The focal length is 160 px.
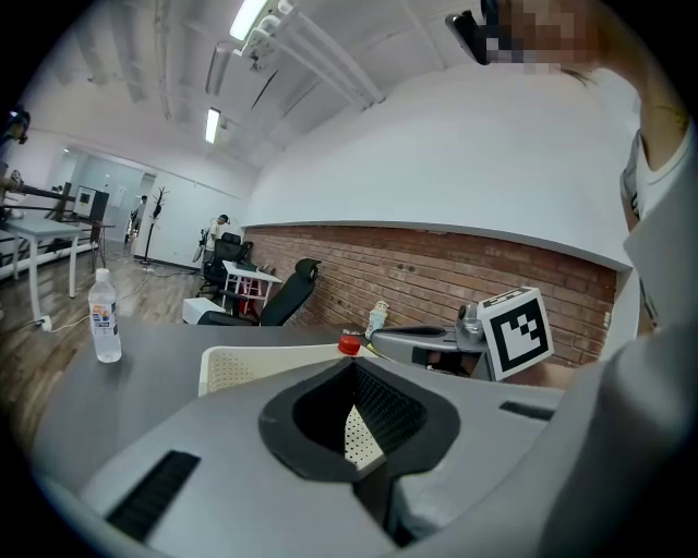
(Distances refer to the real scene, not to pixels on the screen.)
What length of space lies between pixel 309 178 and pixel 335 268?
115.8cm

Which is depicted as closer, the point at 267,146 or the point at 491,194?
the point at 491,194

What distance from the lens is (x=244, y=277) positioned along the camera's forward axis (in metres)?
1.629

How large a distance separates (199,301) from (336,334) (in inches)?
72.53

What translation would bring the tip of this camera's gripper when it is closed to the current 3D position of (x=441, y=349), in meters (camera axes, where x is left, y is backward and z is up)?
(-0.081, -0.033, -0.018)

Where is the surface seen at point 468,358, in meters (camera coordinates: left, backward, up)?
(-0.115, -0.132, -0.080)

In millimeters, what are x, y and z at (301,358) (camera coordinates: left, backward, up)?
(108, -334, -180)

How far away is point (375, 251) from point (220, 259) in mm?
2661

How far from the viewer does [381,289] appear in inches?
40.24

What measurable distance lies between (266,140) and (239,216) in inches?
82.50

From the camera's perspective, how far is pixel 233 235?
8.481 ft

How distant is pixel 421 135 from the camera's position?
2.760 ft

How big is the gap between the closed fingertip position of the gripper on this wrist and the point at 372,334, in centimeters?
9.3

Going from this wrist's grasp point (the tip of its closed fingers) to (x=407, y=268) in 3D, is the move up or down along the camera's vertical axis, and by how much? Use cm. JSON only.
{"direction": "up", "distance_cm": 10.0}

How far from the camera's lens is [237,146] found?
2.835 metres

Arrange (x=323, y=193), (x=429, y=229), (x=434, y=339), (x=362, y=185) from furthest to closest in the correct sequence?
(x=323, y=193) > (x=362, y=185) > (x=429, y=229) > (x=434, y=339)

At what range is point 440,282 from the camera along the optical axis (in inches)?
31.48

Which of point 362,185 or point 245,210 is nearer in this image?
point 362,185

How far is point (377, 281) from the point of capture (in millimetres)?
1048

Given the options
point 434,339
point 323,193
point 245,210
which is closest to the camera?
point 434,339

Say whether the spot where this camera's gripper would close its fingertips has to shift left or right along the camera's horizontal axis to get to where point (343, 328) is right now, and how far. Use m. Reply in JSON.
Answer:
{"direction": "left", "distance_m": 0.051}

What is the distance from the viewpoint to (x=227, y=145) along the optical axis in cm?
278.9

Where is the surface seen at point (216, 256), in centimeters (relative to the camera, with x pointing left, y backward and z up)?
(222.8, -229.7, 33.4)

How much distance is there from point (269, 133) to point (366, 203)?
9.938 ft

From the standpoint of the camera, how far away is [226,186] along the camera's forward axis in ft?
10.889

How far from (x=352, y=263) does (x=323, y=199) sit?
26.28 inches

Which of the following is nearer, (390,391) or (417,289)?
(390,391)
